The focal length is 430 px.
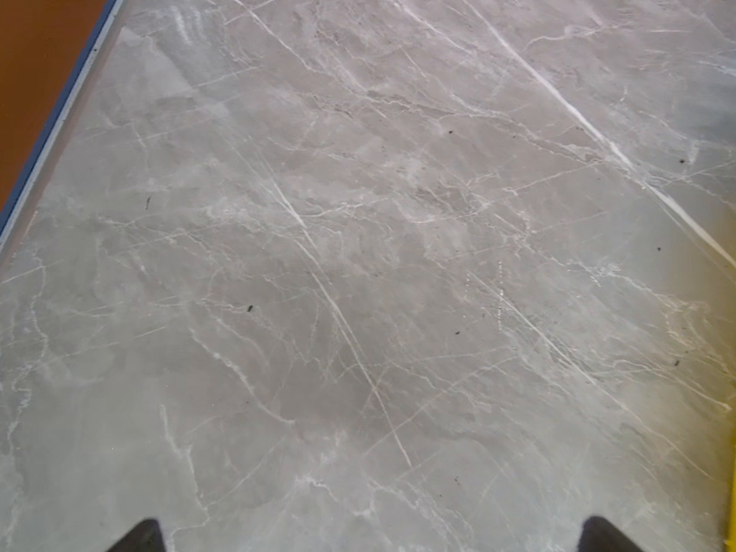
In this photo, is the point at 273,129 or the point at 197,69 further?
the point at 197,69

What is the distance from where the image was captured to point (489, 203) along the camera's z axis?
0.273 m

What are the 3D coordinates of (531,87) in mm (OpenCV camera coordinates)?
(116, -125, 308)

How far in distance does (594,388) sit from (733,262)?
0.375 ft

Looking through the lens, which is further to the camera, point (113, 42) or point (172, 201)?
point (113, 42)

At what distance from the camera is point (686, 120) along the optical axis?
0.941ft

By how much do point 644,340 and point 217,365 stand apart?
0.241m

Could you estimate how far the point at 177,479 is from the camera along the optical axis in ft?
0.728

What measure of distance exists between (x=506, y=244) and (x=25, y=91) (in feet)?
1.286

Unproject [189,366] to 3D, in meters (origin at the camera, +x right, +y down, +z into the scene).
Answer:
(-0.103, 0.049, 0.246)

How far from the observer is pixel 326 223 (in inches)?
10.88

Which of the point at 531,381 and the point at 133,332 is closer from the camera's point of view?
the point at 531,381

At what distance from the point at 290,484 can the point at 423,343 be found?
9.9 centimetres

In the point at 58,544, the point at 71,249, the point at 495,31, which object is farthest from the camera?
the point at 495,31

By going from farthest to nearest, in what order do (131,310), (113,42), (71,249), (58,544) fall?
(113,42) > (71,249) > (131,310) > (58,544)

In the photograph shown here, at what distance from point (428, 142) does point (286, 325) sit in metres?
0.150

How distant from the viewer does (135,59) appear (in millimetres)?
347

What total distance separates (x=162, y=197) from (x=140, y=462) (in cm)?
15.7

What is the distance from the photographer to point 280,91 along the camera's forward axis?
323mm

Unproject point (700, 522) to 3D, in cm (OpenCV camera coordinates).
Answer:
(16.0, 11.1, 19.5)

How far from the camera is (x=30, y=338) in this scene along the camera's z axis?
0.260 meters

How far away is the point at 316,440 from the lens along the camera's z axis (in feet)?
0.737

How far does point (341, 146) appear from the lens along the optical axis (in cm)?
29.9
